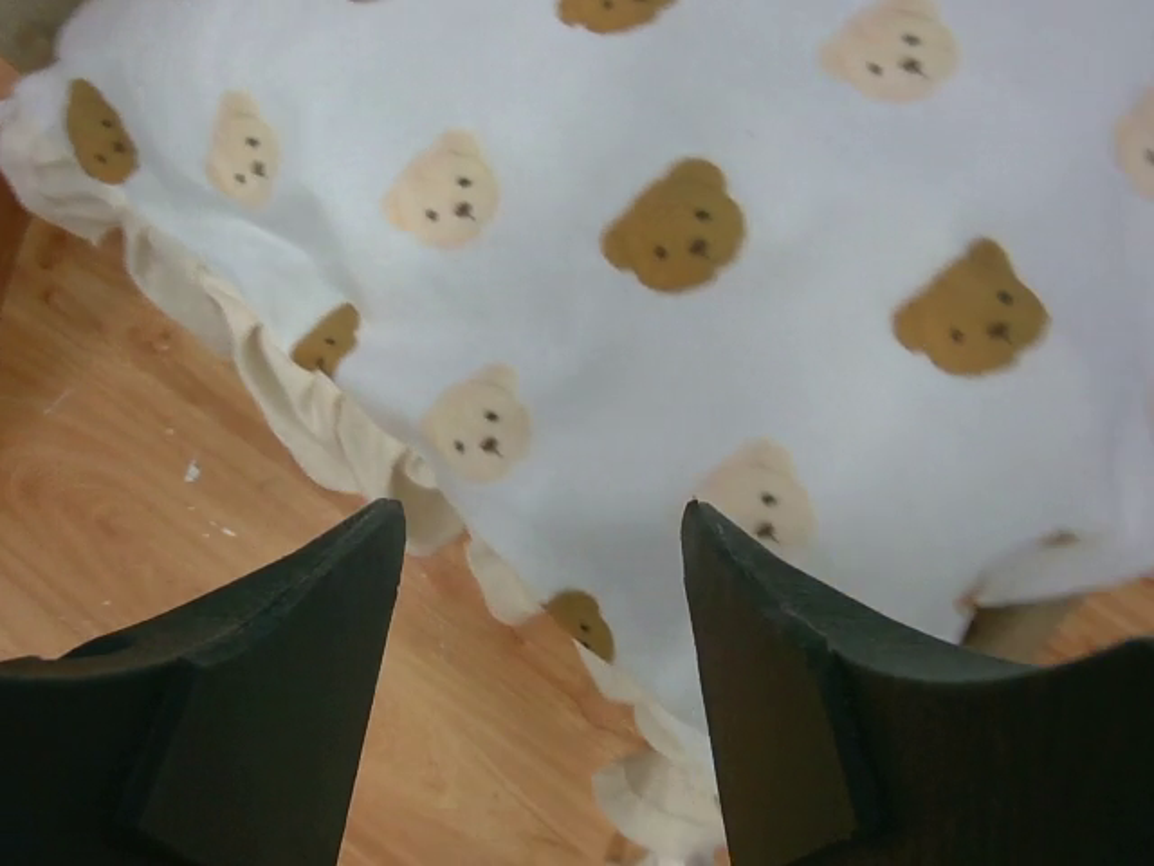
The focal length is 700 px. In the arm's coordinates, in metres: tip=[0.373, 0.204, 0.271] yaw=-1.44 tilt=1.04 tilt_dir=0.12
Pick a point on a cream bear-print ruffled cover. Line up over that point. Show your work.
Cream bear-print ruffled cover: at (803, 266)
Where the gripper would land: (549, 529)
Offset right in the picture: about 0.071 m
Offset up in the picture: about 0.071 m
Picture right, in the arm's axes = (cos(yaw), sin(yaw)) = (cos(-1.44), sin(-1.44)) = (0.130, -0.991)
Picture up, in the arm's axes = (-sin(yaw), cos(yaw)) = (0.991, 0.130)
Move = offset right * picture right + offset up * picture up = 0.071 * (0.130, -0.991) + 0.071 * (0.991, 0.130) = (0.080, -0.061) m
New position = tip + move = (0.373, 0.204) + (0.080, -0.061) = (0.453, 0.143) m
Distance to move = sqrt(0.080^2 + (-0.061)^2) = 0.101 m
Lined up before moving (within 0.02 m)? 0.101 >= 0.02, so no
